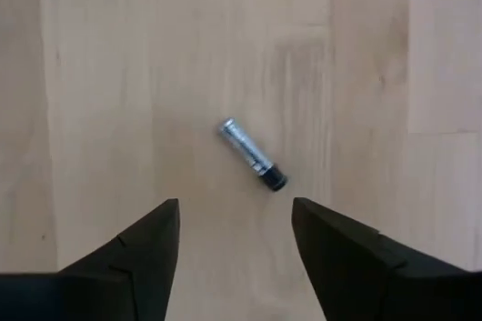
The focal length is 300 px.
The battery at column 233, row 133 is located 4.5 centimeters from the end effector's fingertips.
